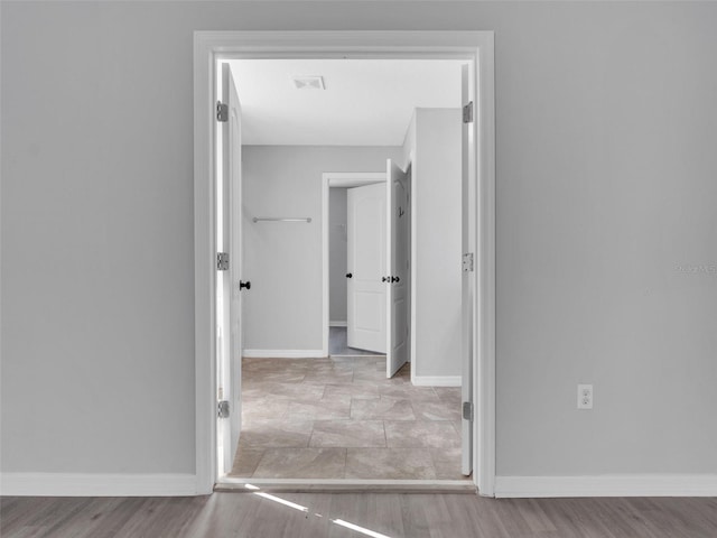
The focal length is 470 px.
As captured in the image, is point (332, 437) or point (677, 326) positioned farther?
point (332, 437)

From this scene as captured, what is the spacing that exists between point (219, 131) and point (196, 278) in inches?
27.3

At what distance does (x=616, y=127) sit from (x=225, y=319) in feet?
6.63

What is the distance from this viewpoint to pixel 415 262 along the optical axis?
4141 millimetres

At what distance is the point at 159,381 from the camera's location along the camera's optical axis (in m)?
2.12

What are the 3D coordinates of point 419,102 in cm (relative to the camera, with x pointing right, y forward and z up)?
(52, 401, 143)

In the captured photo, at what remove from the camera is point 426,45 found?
2.08m

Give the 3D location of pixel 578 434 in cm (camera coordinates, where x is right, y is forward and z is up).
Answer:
(100, 211, -75)

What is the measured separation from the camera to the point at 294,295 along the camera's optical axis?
5.46 metres

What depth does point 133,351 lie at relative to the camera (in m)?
2.12

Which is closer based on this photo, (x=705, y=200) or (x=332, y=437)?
(x=705, y=200)

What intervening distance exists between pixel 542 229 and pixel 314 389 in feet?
8.37

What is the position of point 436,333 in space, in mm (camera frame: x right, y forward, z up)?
(692, 4148, -572)

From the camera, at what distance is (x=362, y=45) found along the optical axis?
2.08 metres

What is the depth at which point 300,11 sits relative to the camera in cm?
209

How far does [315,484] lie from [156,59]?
6.85 ft

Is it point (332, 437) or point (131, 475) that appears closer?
point (131, 475)

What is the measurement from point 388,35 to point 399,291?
9.78 ft

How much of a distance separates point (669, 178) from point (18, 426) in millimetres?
3147

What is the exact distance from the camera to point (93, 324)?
212 centimetres

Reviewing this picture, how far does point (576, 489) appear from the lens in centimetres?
210
